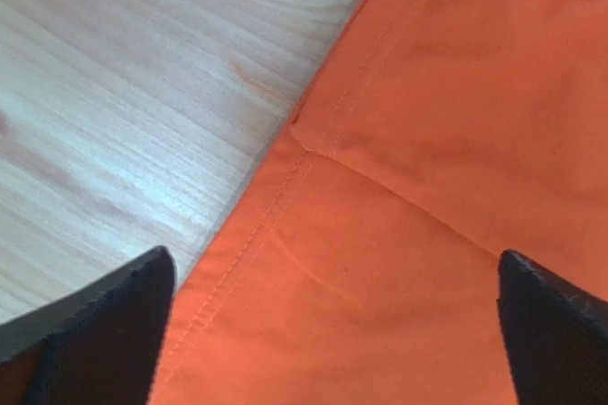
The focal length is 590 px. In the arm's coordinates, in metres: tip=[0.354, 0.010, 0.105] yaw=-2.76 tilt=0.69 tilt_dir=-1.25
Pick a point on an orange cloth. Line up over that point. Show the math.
Orange cloth: at (524, 118)
Going straight down, the gripper lands at: (325, 192)
Offset right in the image ~ 0.081 m
Offset up in the image ~ 0.031 m
Image right, in the arm's axes = (cos(yaw), sin(yaw)) = (cos(-2.76), sin(-2.76)) = (-0.928, -0.372)
Image up, in the arm's axes = (-sin(yaw), cos(yaw)) = (0.372, -0.928)
Move = offset right * image right + offset up * image up = 0.081 * (-0.928, -0.372) + 0.031 * (0.372, -0.928) = (-0.064, -0.059) m
New position = tip + move = (0.354, 0.010) + (-0.064, -0.059) = (0.290, -0.049) m
Length of the move = sqrt((-0.064)**2 + (-0.059)**2) = 0.087 m
Lined up already (within 0.02 m)? 0.087 >= 0.02, so no
